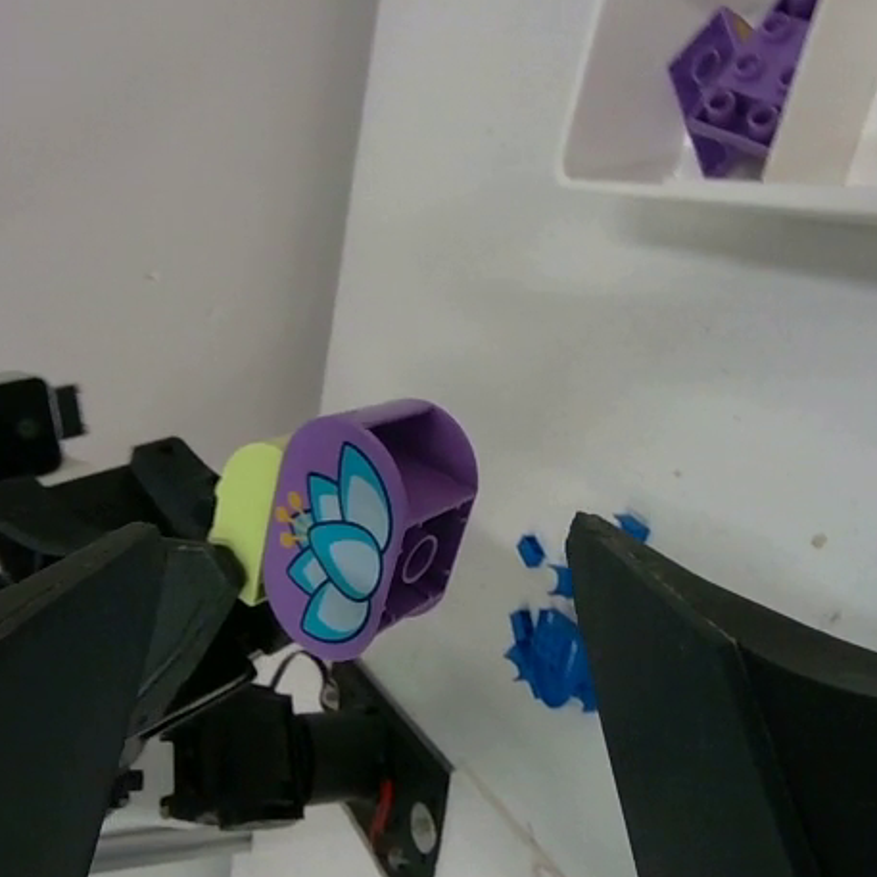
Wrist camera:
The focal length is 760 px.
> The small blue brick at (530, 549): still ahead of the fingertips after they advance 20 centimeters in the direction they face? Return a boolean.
false
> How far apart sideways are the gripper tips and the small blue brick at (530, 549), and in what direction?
right: 8.1 centimeters
